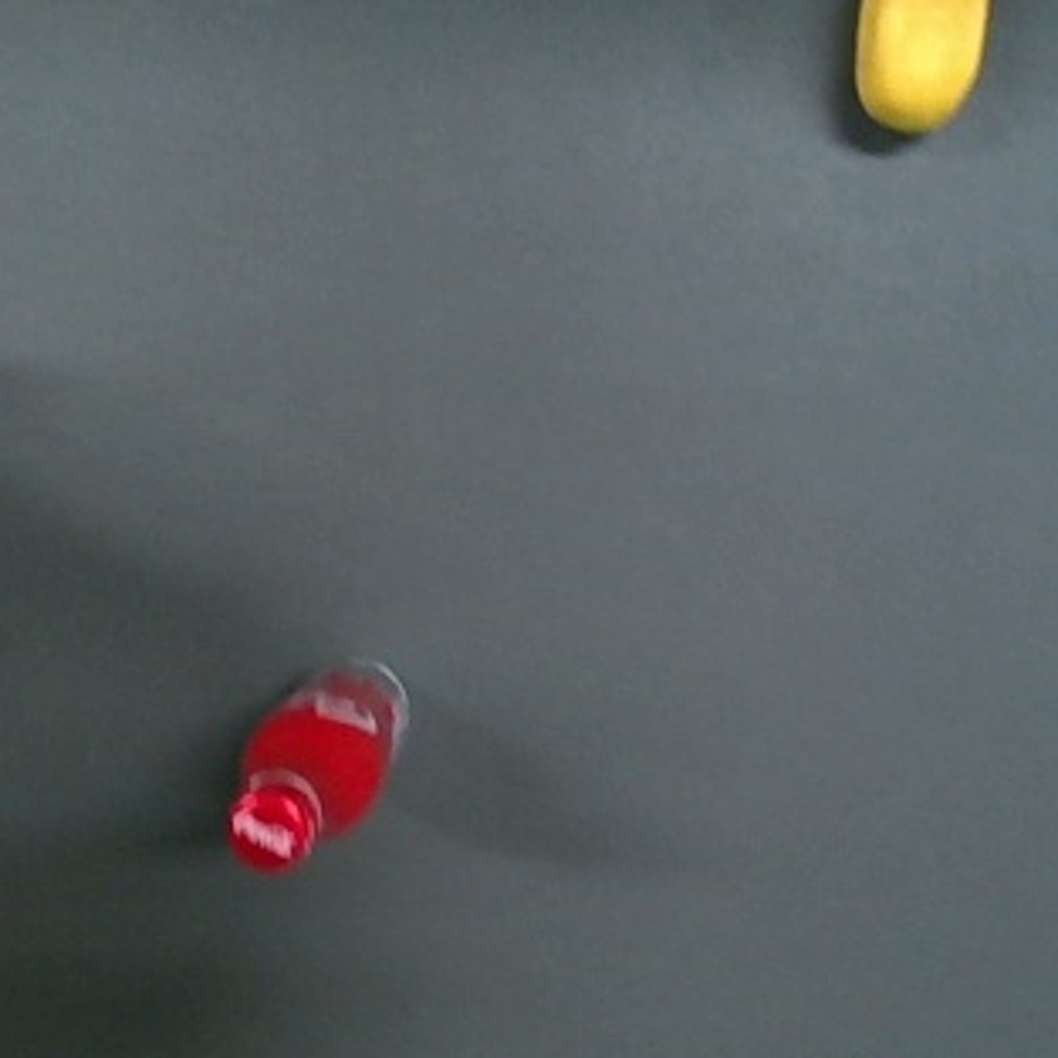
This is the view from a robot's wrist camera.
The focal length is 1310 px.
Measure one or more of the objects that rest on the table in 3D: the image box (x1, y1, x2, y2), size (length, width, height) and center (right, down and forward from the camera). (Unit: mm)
- red soda bottle: [230, 663, 409, 872], [57, 50, 152], [-80, 87, 529] mm

